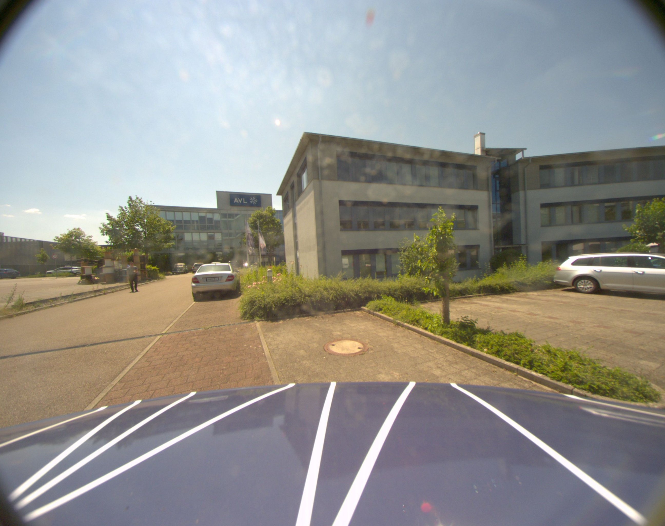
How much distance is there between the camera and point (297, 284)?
27.7 ft

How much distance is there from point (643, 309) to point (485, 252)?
1345 cm

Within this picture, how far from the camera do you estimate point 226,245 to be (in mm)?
45886

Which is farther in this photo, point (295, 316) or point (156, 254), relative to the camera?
point (156, 254)

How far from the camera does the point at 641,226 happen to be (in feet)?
29.0

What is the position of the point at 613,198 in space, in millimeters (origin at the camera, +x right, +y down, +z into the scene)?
(23055, -5529, 19285)

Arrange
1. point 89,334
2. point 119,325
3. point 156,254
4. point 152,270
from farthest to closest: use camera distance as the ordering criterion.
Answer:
point 156,254 → point 152,270 → point 119,325 → point 89,334

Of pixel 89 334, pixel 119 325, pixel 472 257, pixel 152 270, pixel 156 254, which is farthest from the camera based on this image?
pixel 156 254

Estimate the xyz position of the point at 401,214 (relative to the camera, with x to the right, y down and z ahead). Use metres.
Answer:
(4.83, -3.66, 16.67)

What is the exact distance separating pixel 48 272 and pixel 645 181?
76.9 meters

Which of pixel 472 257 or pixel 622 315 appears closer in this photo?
pixel 622 315

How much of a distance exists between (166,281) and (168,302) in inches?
565

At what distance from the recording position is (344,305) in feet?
21.3

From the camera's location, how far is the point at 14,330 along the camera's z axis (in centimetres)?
650

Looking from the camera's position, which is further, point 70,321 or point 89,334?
point 70,321

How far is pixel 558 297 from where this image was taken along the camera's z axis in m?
8.59

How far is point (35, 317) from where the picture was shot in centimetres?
808

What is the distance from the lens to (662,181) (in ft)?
62.2

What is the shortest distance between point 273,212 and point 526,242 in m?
33.3

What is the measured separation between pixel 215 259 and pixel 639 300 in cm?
4370

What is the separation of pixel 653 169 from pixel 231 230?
5220 cm

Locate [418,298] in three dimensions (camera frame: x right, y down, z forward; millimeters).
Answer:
(2753, 1075, 7632)

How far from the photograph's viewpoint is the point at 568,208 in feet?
64.7
